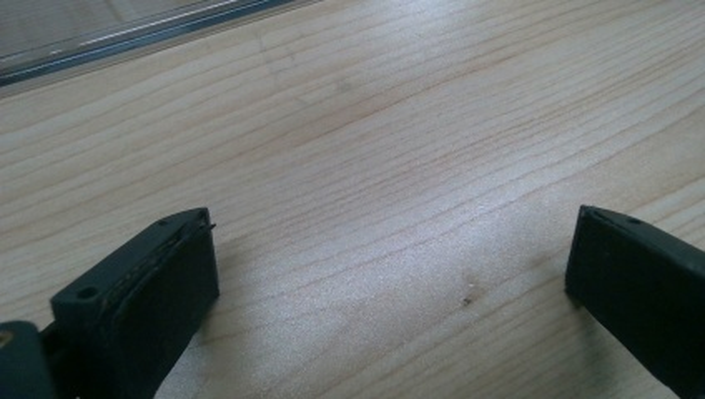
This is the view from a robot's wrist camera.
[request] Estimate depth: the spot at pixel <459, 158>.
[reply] 11 centimeters
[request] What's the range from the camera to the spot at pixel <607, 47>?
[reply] 13 centimeters
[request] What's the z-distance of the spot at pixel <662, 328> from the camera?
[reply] 6 centimeters
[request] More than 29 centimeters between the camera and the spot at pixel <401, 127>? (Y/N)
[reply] N
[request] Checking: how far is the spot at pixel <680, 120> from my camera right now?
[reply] 12 centimeters
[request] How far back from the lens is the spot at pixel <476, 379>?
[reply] 9 centimeters
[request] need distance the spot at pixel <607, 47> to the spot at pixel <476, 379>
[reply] 13 centimeters
